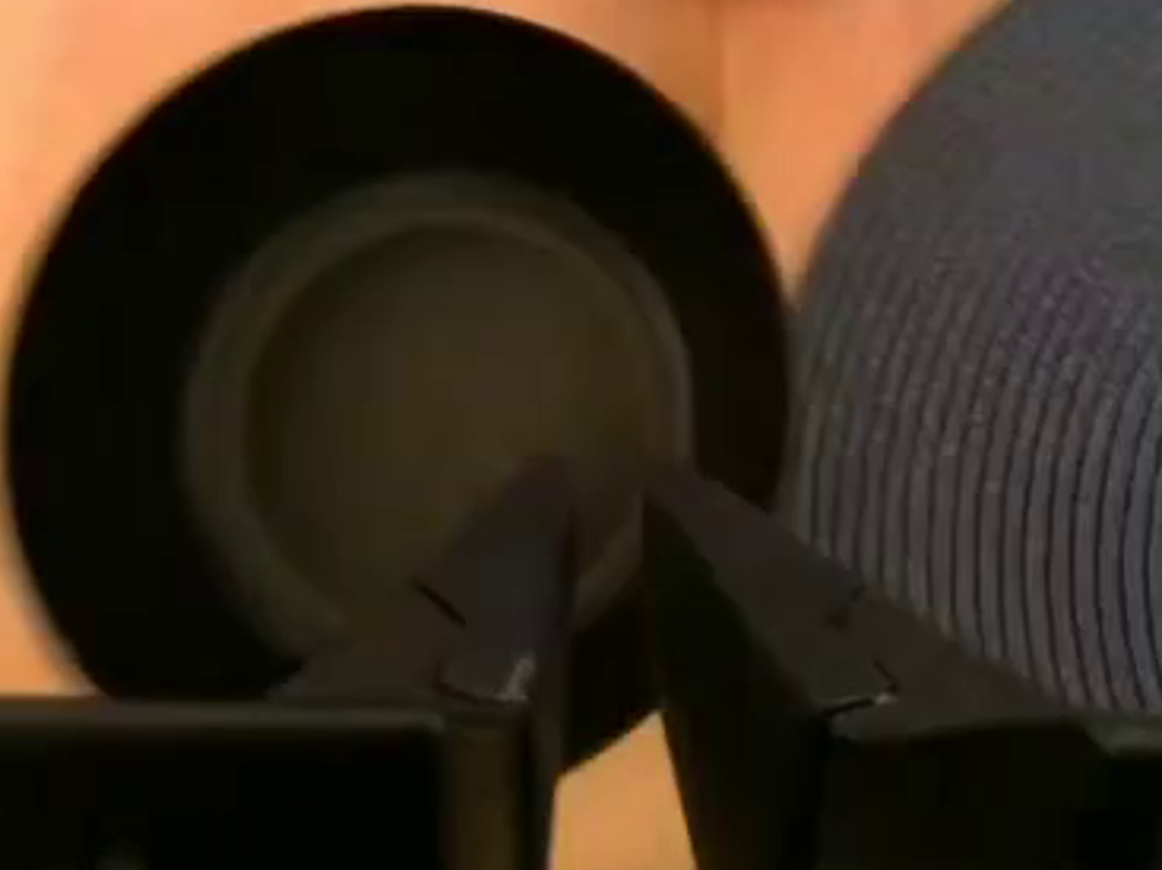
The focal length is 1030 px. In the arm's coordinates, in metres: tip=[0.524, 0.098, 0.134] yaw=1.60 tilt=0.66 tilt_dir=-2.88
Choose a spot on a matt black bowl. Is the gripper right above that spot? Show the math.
Matt black bowl: pixel (394, 381)
Where the gripper would land: (660, 573)
Error right in the image: about -0.061 m
Error up in the image: about 0.045 m
Image right, in the arm's axes = (cos(yaw), sin(yaw)) = (cos(1.60), sin(1.60)) = (-0.029, 1.000)
Image up, in the arm's axes = (-sin(yaw), cos(yaw)) = (-1.000, -0.029)
Move = error right * image right + error up * image up = -0.061 * (-0.029, 1.000) + 0.045 * (-1.000, -0.029) = (-0.043, -0.062) m
Goal = tip + move = (0.524, 0.098) + (-0.043, -0.062) = (0.481, 0.036) m
Distance to move = sqrt((-0.043)^2 + (-0.062)^2) = 0.075 m
Lined up (within 0.02 m)? 0.075 >= 0.02, so no
